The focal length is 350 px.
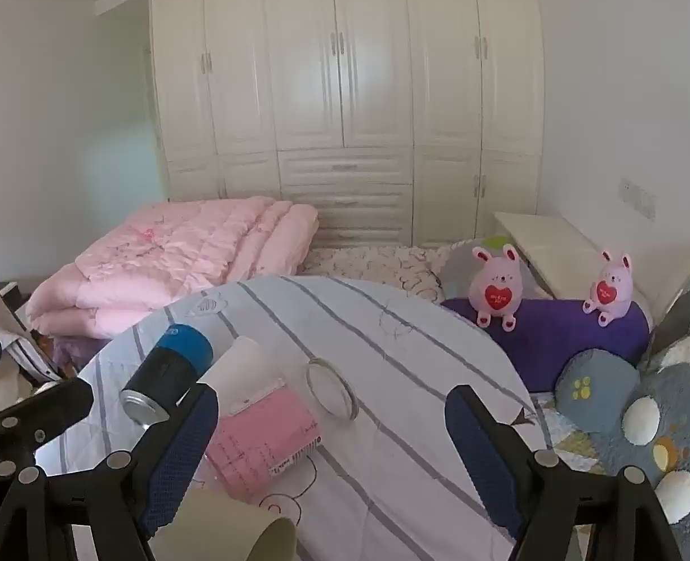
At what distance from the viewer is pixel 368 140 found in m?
1.859

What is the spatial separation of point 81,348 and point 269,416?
1.186m

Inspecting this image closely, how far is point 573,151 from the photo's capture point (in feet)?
4.489

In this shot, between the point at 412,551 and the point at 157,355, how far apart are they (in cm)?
29.2

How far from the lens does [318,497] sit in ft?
0.777

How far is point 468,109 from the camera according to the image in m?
1.698

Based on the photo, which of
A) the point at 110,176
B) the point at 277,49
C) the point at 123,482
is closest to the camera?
the point at 123,482

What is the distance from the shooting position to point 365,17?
1.510 m

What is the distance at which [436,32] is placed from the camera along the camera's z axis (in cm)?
150.5

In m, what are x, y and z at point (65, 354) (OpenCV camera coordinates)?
(-1.100, 0.279, 1.020)

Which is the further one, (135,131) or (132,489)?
(135,131)

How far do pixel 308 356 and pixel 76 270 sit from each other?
3.747 ft

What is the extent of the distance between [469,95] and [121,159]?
271.5 cm

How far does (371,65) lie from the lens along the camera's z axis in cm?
164.9

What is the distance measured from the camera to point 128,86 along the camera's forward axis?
7.502 feet

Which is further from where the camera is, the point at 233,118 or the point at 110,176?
the point at 110,176

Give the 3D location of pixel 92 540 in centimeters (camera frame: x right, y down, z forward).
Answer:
(-21.0, 21.5, 16.8)

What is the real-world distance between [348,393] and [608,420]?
1.909 feet

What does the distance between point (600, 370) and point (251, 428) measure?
68.9 centimetres

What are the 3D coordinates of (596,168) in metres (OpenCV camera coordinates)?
(1.112, -0.506, 1.182)

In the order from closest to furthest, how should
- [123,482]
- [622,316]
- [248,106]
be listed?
1. [123,482]
2. [622,316]
3. [248,106]

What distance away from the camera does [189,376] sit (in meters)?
0.315
